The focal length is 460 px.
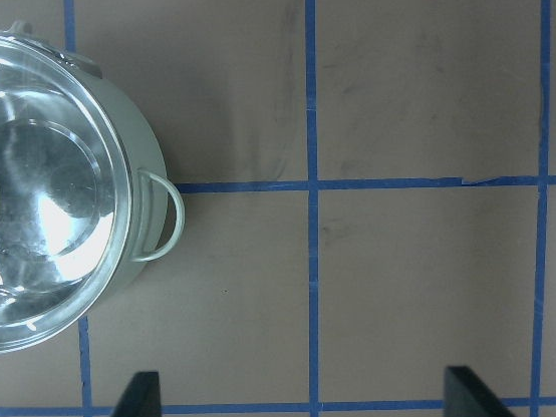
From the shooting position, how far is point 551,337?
1.629 ft

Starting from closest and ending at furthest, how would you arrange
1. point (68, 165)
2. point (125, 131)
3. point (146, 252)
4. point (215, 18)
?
point (125, 131)
point (146, 252)
point (68, 165)
point (215, 18)

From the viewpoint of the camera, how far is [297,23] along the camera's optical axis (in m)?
0.460

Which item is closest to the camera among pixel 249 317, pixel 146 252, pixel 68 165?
pixel 146 252

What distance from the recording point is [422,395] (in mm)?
500

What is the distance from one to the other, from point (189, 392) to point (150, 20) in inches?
15.26

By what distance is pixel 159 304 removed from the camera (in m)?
0.485

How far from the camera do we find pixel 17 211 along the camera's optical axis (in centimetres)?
40.1

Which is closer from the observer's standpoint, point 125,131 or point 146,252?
point 125,131

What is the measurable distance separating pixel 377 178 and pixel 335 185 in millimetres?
44

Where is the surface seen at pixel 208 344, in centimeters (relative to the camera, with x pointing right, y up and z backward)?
(-7.4, -14.4, -49.0)

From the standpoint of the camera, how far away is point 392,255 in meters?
0.485

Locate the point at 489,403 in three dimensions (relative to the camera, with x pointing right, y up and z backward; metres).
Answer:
(0.054, -0.050, -0.119)

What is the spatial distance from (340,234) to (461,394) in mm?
353

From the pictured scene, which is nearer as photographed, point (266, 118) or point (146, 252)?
point (146, 252)

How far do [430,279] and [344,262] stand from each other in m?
0.091

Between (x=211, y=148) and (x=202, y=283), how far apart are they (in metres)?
0.140

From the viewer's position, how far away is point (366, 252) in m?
0.484

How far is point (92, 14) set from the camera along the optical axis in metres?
0.455

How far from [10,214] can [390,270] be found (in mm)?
367

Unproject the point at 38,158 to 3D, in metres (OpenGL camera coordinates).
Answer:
(-0.215, 0.045, -0.411)

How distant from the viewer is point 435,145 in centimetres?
47.5

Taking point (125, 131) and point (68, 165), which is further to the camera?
point (68, 165)
